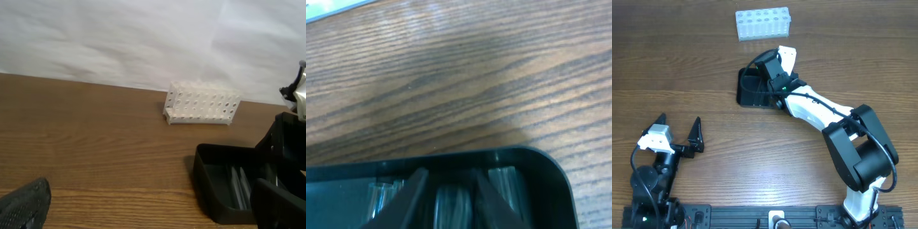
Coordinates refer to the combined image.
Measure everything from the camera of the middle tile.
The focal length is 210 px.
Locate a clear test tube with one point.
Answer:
(451, 195)

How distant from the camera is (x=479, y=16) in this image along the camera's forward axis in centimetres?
17.2

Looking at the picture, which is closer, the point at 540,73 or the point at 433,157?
the point at 433,157

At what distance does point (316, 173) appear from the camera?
124mm

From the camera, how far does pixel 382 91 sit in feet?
0.530

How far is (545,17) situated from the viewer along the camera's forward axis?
6.57 inches

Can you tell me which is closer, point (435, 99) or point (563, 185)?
point (563, 185)

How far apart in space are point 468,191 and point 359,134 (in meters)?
0.091

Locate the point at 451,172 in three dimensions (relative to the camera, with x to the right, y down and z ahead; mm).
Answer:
(-5, 37, 134)

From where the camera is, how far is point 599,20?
16.3 centimetres

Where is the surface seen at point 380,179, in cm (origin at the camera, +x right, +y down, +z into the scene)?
(-5.4, 4.5, 14.0)

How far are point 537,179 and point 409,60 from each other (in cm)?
12.6

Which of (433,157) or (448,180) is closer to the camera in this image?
(433,157)

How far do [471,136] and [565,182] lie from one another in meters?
0.066

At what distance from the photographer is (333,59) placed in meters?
0.173

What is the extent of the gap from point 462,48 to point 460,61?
0.011 m

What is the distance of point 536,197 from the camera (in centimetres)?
12.3

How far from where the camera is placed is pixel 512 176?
13.2 centimetres
